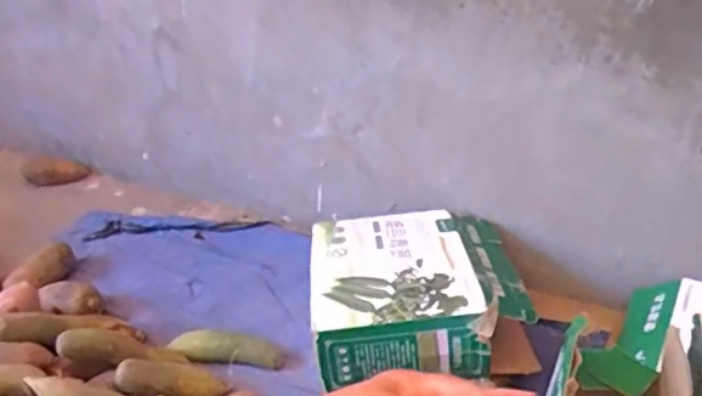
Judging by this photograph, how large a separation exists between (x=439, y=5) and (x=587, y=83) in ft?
0.918

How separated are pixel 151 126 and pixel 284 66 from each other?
369 mm

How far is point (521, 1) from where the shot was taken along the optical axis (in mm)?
1111

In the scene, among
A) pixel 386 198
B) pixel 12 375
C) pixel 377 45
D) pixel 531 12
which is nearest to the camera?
pixel 12 375

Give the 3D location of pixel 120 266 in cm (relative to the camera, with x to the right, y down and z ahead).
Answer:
(-45.5, 13.6, 134.6)

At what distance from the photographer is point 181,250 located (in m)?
1.411

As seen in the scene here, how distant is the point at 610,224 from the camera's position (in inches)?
48.26

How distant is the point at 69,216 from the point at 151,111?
0.997ft

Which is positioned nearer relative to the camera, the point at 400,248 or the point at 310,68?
the point at 400,248

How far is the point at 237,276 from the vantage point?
135.6 cm

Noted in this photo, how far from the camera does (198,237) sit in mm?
1451

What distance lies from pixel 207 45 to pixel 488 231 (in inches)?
26.17

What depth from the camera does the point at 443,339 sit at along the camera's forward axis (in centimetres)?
102.7

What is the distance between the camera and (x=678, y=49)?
1.062 m

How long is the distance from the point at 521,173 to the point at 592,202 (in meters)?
0.134

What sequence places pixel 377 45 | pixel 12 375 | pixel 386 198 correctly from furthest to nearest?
pixel 386 198 > pixel 377 45 > pixel 12 375

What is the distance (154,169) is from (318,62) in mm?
481

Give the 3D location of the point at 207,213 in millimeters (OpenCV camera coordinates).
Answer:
(-320, 34, 1514)

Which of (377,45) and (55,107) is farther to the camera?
(55,107)

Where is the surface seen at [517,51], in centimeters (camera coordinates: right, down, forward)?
(28.3, -24.8, 115.4)

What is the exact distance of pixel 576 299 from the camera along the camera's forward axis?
1.288 metres

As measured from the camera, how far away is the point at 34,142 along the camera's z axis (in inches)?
61.07

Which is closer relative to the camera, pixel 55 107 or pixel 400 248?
pixel 400 248
